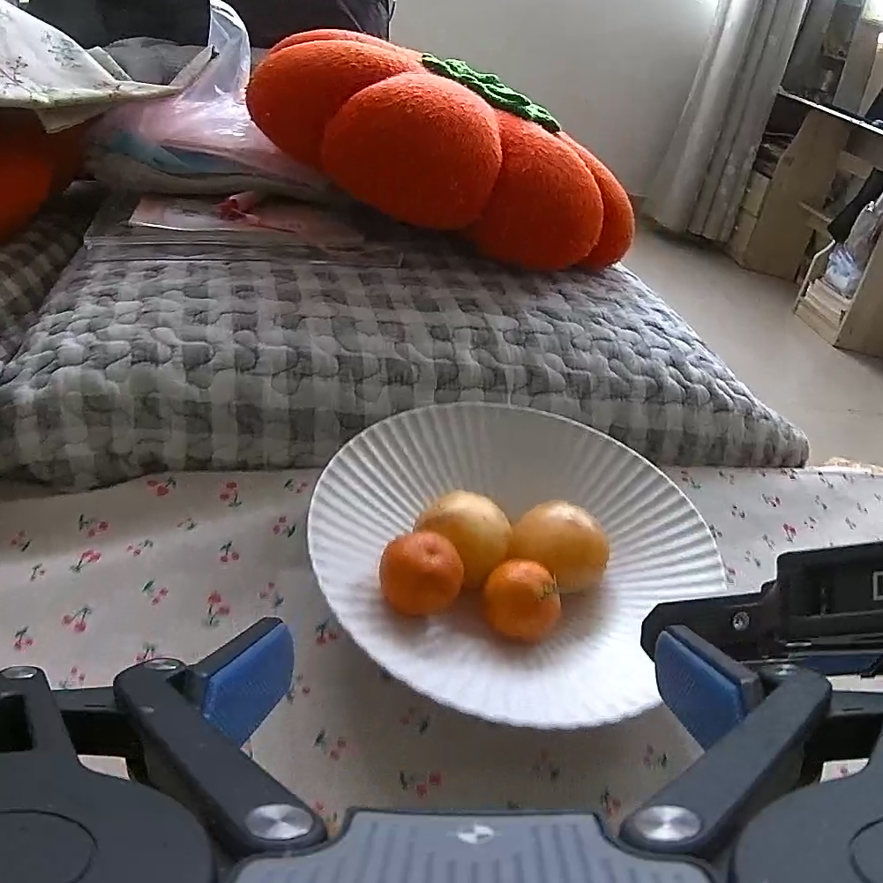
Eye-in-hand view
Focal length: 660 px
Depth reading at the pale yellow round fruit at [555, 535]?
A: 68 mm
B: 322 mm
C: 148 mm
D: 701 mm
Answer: B
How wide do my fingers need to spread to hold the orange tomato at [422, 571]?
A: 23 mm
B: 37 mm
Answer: B
